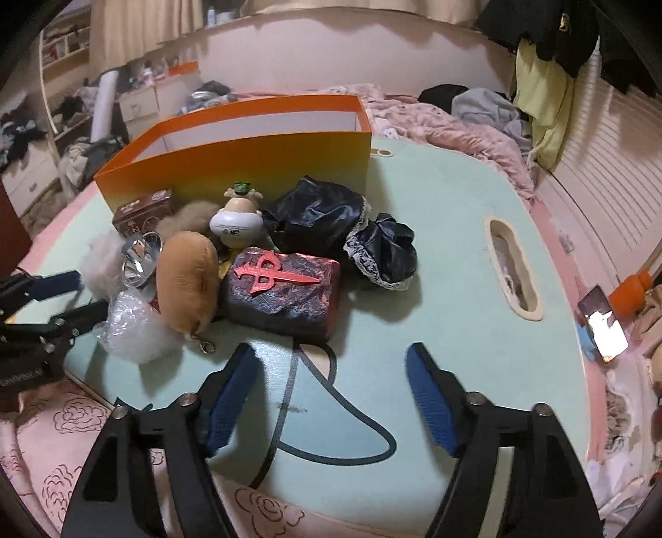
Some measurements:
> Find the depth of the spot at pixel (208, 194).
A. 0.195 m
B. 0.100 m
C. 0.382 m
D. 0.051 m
A
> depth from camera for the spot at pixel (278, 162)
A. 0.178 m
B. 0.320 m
A
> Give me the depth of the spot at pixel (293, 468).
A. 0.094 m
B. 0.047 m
A
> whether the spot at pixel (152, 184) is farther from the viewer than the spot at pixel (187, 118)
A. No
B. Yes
A
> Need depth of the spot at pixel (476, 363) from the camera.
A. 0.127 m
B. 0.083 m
A
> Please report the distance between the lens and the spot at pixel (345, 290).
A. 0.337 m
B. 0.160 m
B
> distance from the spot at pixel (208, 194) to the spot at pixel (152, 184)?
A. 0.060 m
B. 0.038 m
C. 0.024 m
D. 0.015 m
A
